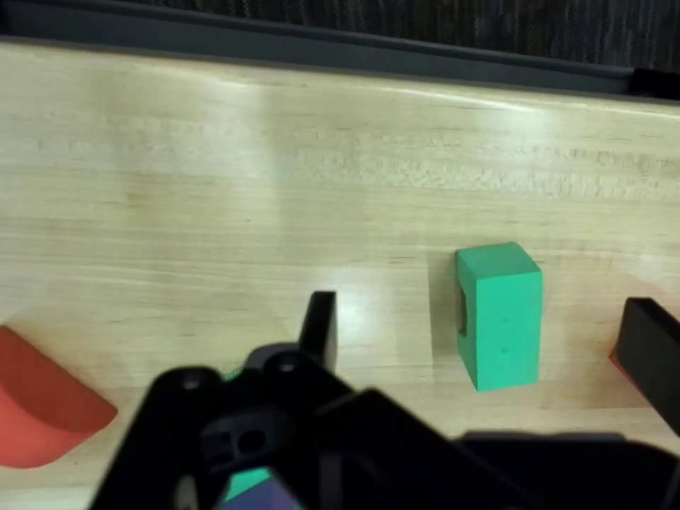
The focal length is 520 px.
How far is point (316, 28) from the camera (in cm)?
115.9
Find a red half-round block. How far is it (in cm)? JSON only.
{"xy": [21, 404], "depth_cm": 25.9}
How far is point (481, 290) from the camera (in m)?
0.27
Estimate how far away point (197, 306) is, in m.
0.29
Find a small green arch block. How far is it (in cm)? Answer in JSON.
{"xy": [506, 329], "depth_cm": 28.2}
